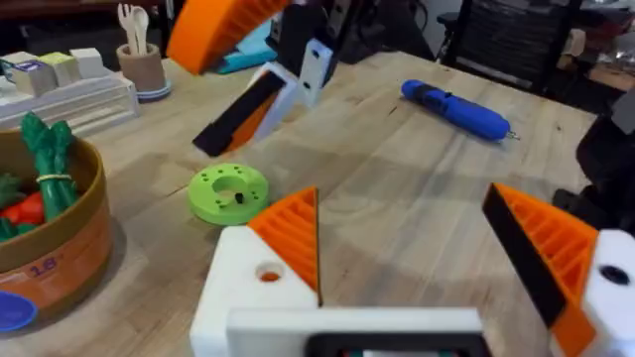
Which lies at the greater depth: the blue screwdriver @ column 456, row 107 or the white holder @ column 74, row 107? the blue screwdriver
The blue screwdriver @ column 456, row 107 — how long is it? approximately 214 mm
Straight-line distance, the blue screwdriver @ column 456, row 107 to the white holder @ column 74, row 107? approximately 570 mm
